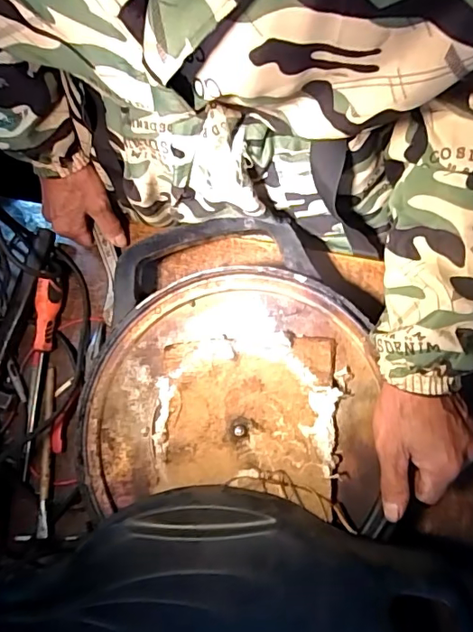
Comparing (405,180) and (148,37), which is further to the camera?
(405,180)

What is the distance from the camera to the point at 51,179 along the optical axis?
53.0 cm

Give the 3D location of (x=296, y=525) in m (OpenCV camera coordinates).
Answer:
(0.049, 0.169, 0.407)

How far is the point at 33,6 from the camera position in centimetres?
26.8

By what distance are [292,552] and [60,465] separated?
285 mm

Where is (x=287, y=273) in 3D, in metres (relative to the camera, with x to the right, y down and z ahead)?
(0.050, -0.042, 0.491)

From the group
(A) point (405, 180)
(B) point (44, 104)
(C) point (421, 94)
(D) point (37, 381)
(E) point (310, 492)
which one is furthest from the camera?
(D) point (37, 381)

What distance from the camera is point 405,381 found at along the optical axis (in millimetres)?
408

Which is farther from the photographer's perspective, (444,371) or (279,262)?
(279,262)

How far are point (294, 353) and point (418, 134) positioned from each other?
212 millimetres

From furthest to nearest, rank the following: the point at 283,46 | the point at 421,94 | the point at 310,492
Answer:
the point at 310,492, the point at 421,94, the point at 283,46

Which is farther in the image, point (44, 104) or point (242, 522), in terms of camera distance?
point (44, 104)

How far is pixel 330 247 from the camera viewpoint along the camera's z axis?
1.936 feet

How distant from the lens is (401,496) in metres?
0.415

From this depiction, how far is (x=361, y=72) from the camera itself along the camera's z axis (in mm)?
269

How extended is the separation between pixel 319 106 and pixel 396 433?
0.264 m

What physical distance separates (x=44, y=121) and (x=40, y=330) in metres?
0.220

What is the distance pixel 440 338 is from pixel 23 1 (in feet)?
1.111

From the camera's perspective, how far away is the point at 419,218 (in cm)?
37.6

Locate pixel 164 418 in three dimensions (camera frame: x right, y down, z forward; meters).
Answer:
(-0.065, 0.094, 0.466)

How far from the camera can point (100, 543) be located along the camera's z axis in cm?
43.1

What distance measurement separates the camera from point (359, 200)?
48.6 centimetres

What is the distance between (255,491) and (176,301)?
19.3 centimetres
